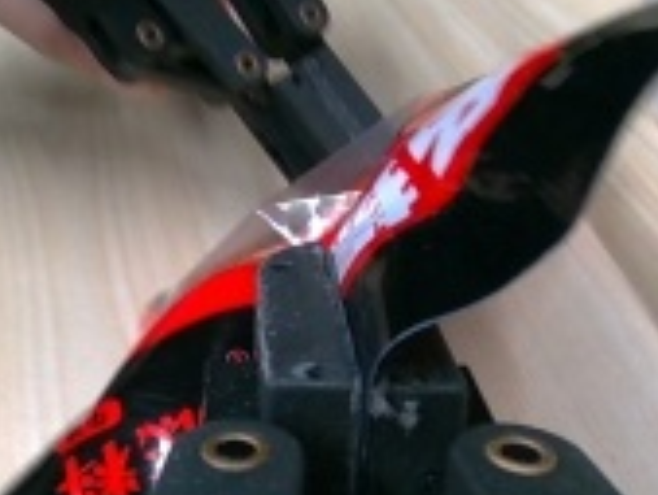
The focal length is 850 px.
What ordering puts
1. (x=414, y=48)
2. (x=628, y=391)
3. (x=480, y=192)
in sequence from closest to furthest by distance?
(x=480, y=192) < (x=628, y=391) < (x=414, y=48)

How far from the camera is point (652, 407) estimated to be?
17.6 centimetres

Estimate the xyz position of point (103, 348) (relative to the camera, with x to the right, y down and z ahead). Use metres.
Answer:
(-0.058, 0.026, 0.212)

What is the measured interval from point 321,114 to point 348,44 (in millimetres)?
92

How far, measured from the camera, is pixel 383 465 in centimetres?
7.8

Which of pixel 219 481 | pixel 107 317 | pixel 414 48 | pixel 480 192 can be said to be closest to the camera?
pixel 219 481

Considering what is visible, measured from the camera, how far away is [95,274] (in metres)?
0.23

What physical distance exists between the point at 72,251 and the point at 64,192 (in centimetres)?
2.6

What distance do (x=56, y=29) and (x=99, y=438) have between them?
124mm

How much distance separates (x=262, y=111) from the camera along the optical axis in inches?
7.60

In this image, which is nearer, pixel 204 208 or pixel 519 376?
pixel 519 376

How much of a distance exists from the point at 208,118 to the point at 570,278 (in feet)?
0.40

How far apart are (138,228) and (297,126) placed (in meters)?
0.07

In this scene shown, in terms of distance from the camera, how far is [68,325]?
22.0cm

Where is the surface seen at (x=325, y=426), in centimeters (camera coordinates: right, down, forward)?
(-0.1, 1.6, 7.6)

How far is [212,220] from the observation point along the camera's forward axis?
23.5cm

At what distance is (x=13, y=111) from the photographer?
29.0 centimetres

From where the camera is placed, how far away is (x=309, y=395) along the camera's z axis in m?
0.07

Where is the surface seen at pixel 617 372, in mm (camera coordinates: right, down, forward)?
(59, 26, 182)

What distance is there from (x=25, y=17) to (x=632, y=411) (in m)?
0.16

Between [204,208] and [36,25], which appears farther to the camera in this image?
[204,208]

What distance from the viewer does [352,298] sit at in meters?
0.09

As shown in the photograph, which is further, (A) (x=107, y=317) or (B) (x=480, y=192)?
(A) (x=107, y=317)
